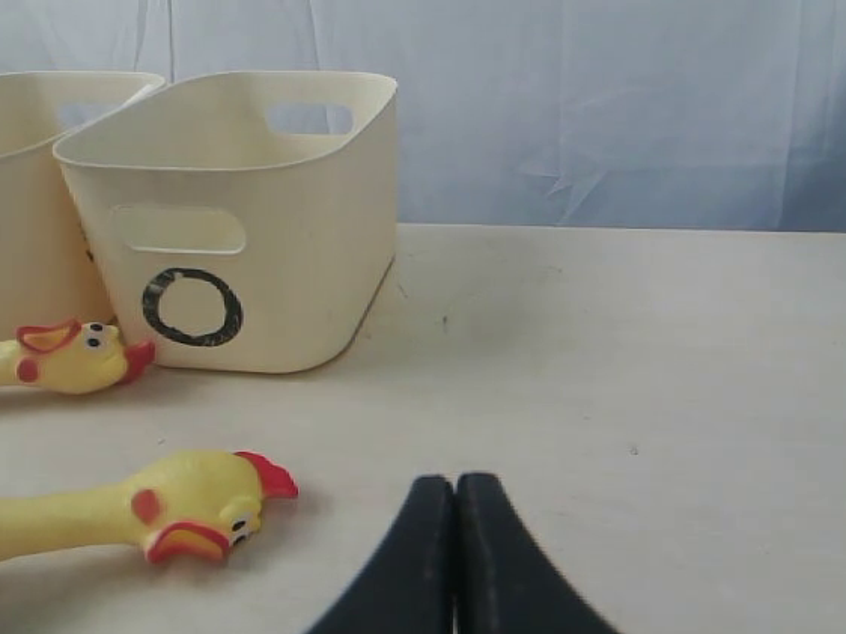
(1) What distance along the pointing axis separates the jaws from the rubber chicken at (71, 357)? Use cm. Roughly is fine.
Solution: 31
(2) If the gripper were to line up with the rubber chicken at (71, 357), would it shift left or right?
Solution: left
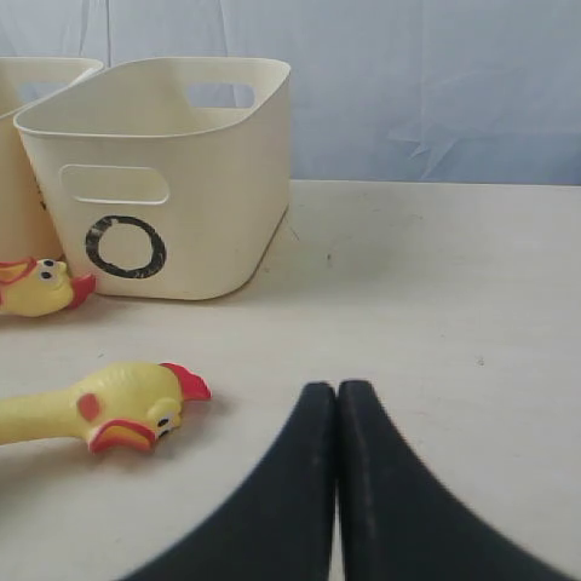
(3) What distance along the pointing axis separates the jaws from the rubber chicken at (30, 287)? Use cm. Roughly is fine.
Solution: 31
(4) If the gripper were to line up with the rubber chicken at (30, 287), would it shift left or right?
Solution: left
